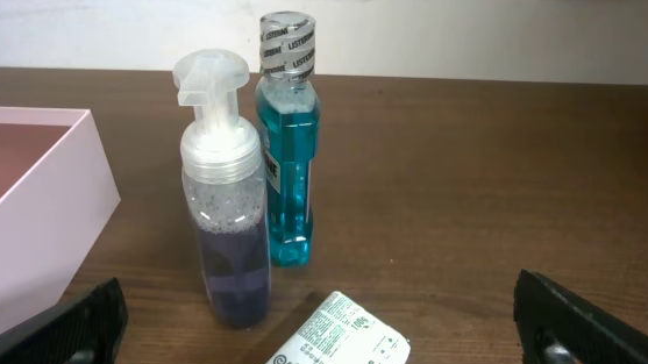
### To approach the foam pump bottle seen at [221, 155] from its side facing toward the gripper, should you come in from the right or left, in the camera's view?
right

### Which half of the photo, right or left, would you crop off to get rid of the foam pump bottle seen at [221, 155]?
left

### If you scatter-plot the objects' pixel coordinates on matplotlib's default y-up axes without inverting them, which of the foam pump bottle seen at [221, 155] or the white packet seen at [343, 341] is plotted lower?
the foam pump bottle

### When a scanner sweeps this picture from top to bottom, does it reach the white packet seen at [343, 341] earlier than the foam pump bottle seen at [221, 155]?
no

